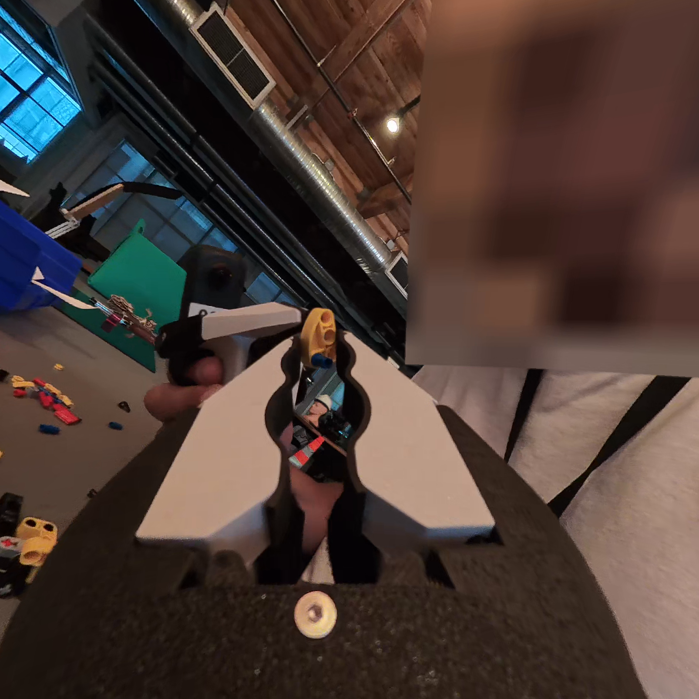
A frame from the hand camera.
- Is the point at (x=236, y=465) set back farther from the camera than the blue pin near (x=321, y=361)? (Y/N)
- N
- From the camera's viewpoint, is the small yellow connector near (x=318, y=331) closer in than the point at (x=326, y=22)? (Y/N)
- Y
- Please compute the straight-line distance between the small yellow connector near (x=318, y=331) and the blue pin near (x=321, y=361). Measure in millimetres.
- Approximately 12 millimetres.
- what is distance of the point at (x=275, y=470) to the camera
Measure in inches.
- 2.9 inches, roughly.
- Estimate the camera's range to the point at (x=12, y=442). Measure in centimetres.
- Depth: 21.6 centimetres.
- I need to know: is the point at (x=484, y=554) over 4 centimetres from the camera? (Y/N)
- Y
